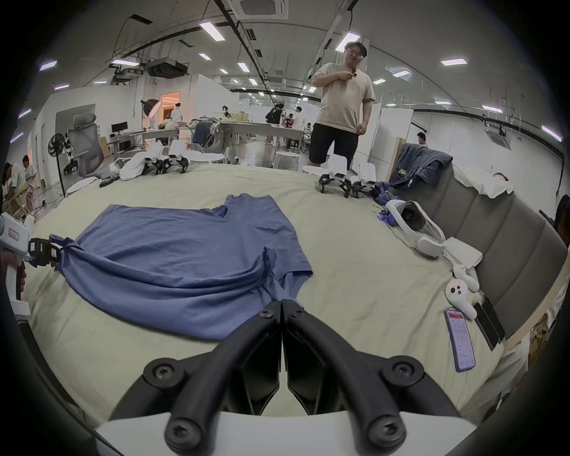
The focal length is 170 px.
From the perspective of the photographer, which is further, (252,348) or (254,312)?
(254,312)

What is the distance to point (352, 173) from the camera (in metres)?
3.796

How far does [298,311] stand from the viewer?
3.38 inches

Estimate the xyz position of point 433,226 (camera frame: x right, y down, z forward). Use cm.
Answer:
(49.7, -0.5, 42.0)

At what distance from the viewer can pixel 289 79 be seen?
5.283m

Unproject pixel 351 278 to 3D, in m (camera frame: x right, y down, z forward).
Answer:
(0.138, 0.104, 0.321)

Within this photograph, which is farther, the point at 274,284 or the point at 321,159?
the point at 321,159

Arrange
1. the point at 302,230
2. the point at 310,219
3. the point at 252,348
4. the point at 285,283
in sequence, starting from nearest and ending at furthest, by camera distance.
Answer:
the point at 252,348 < the point at 285,283 < the point at 302,230 < the point at 310,219

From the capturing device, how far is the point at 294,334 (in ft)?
0.248

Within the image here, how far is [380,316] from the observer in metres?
0.246

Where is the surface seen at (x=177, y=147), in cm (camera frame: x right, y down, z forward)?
(-59.4, -44.8, 74.5)

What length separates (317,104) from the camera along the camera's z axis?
565.2cm

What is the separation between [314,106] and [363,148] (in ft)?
12.289

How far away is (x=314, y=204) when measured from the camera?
609 millimetres

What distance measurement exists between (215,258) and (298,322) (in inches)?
10.96

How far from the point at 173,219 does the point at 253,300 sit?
0.323m

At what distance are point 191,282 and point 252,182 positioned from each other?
1.820 ft

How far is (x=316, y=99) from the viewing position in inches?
217.31

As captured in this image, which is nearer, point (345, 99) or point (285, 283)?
point (285, 283)

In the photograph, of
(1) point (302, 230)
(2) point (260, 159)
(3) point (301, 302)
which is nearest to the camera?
(3) point (301, 302)

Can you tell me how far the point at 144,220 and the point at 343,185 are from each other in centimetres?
81.8

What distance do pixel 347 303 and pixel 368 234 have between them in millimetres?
286

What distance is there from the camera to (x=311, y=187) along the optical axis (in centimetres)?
77.8
